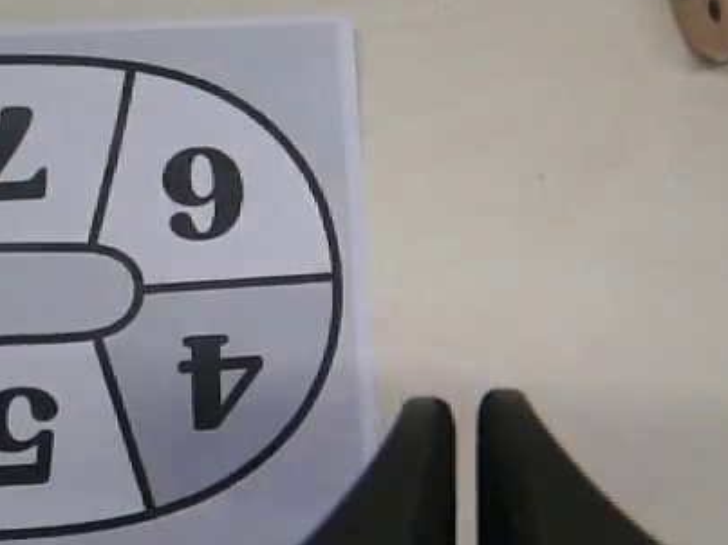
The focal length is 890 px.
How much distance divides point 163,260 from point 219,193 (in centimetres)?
2.1

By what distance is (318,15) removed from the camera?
229mm

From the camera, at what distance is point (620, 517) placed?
80mm

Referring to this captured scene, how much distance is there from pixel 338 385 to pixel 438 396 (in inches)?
0.98

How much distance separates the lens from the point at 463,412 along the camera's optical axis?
0.726 ft

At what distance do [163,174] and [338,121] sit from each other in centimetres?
4.5

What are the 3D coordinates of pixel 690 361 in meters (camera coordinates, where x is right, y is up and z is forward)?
(0.083, -0.023, 0.222)

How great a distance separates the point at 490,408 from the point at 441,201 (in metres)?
0.120

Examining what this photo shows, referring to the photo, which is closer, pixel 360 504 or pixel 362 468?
pixel 360 504

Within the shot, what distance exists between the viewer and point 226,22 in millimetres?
228

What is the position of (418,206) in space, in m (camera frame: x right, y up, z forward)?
(0.014, 0.017, 0.225)

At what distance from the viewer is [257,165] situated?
0.740 ft

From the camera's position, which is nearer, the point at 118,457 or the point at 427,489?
the point at 427,489

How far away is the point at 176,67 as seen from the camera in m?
0.228

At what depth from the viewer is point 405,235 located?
0.224 meters

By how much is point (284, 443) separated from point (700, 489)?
4.10 inches

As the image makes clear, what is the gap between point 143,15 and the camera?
0.750 ft

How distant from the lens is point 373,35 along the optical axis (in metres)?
0.228

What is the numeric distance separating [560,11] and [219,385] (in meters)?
0.129

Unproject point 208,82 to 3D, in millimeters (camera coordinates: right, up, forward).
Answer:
(-39, 48, 227)
